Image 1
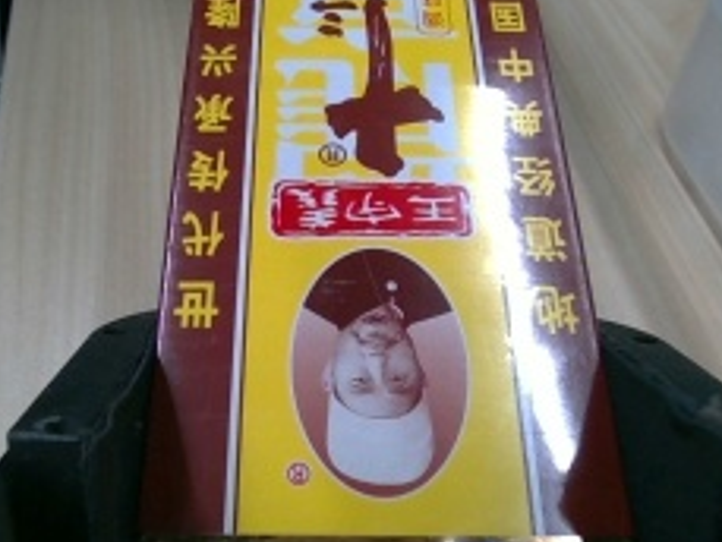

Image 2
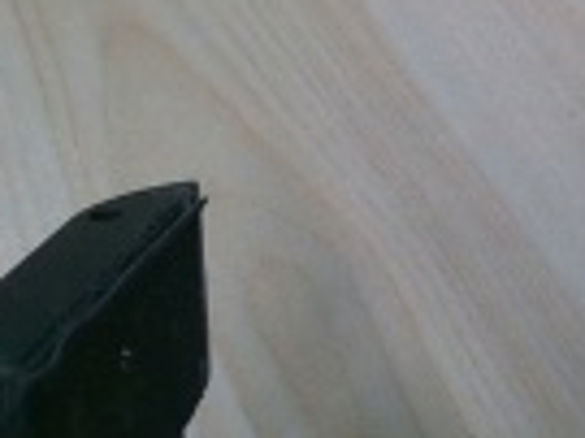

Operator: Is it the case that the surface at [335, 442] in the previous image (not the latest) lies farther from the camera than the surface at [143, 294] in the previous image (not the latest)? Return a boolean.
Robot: false
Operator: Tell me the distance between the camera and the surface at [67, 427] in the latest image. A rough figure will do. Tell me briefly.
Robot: Approximately 3 in.
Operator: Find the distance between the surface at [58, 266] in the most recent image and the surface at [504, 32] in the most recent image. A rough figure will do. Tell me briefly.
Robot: About 4 in apart.
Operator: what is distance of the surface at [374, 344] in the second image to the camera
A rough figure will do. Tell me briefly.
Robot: Estimated at 5 in.
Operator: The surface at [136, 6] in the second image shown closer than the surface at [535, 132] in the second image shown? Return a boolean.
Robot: false
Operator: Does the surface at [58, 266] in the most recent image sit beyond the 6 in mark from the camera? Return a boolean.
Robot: false
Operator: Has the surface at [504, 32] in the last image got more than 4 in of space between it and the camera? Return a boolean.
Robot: true
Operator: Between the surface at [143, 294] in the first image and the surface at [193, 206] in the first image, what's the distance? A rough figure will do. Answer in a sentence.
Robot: It comes to 4 in.
